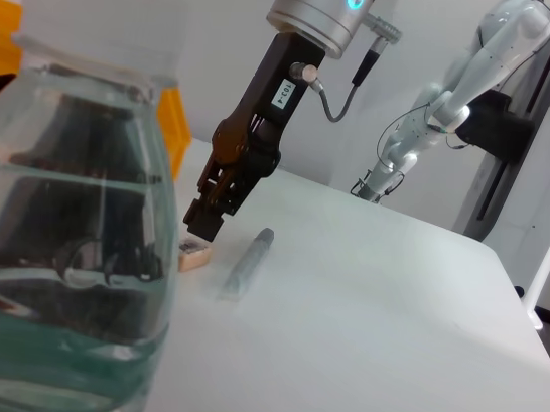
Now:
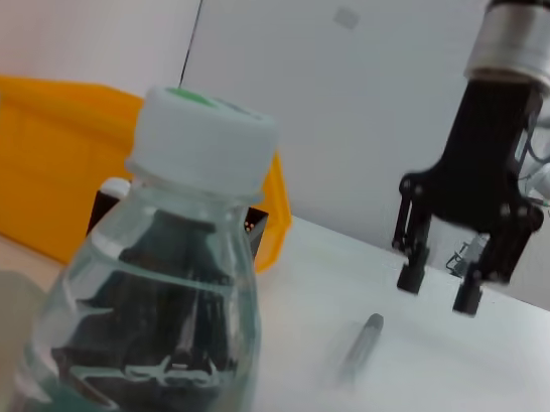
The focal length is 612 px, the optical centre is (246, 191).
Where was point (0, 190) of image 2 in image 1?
out of view
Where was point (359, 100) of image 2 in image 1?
[260, 15]
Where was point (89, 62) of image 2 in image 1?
out of view
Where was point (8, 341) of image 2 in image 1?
out of view
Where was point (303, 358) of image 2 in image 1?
[190, 271]
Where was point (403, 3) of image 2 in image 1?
out of view
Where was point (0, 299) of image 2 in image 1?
out of view
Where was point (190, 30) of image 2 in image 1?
out of view
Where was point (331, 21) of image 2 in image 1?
out of view
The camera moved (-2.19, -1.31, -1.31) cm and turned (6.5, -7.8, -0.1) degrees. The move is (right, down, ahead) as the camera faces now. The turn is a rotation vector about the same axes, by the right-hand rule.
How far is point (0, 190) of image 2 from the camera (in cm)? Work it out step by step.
In image 1: out of view, so can't triangulate
Depth ≈ 45.9 cm
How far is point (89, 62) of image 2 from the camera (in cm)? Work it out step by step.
In image 1: out of view, so can't triangulate
Depth ≈ 63.0 cm
